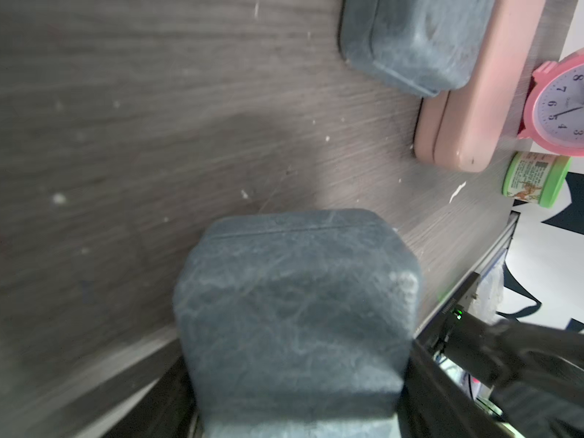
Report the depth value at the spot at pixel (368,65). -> 95 mm.
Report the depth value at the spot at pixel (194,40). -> 66 mm.
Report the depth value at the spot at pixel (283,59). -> 83 mm.
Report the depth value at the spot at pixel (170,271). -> 83 mm.
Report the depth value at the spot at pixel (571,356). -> 230 mm.
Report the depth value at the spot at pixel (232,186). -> 87 mm.
